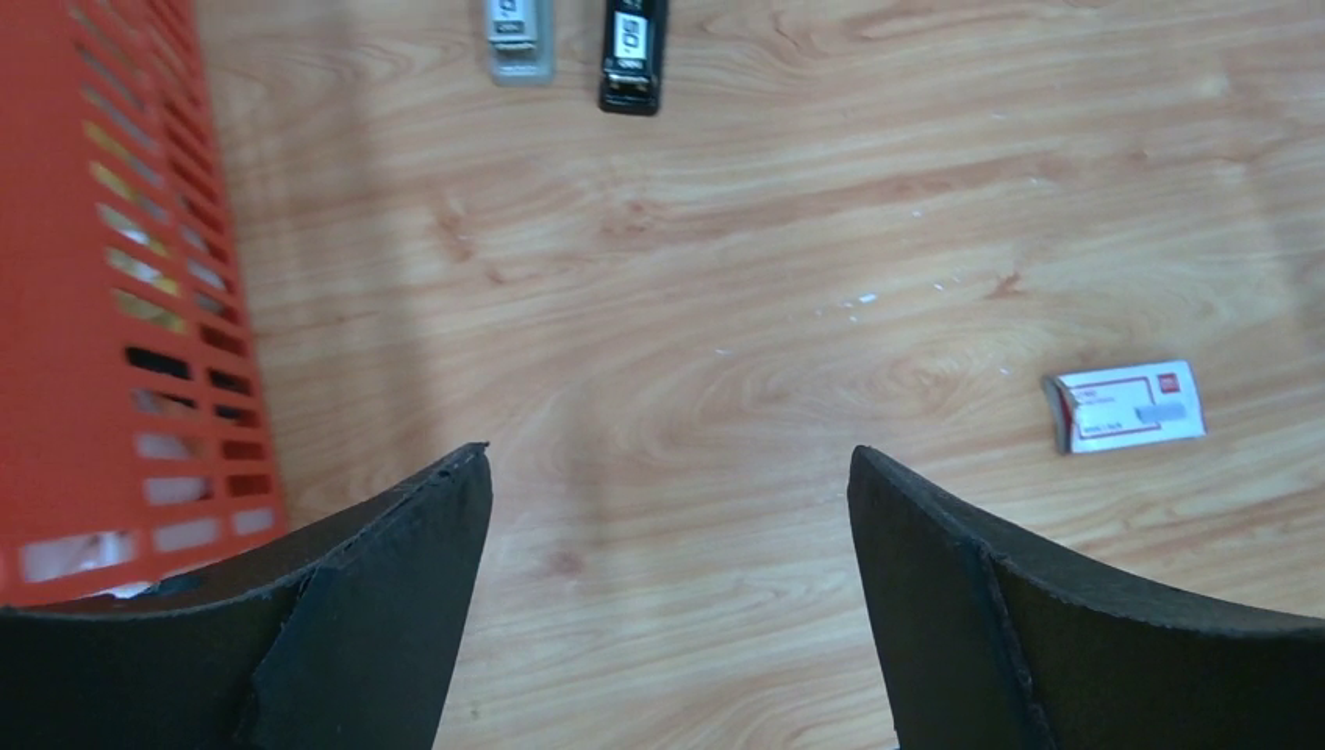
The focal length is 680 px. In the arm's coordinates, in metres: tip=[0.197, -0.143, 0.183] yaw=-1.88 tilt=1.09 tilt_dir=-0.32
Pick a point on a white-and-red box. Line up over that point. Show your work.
White-and-red box: pixel (1119, 407)
Spot straight below the gripper: (654, 491)
Gap right in the image ≈ 0.228 m
Gap up in the image ≈ 0.043 m
Image right, in the arm's axes = (cos(yaw), sin(yaw)) = (cos(-1.88), sin(-1.88)) = (-0.304, -0.953)
Image up, in the arm's axes = (-sin(yaw), cos(yaw)) = (0.953, -0.304)
Move = gap right × image right + gap up × image up = 0.228 × (-0.304, -0.953) + 0.043 × (0.953, -0.304) = (-0.028, -0.230) m
Target = tip + move = (0.197, -0.143) + (-0.028, -0.230) = (0.169, -0.373) m
Length of the move = √((-0.028)² + (-0.230)²) = 0.232 m
Lined up before the move (within 0.02 m)? 0.232 ≥ 0.02, so no
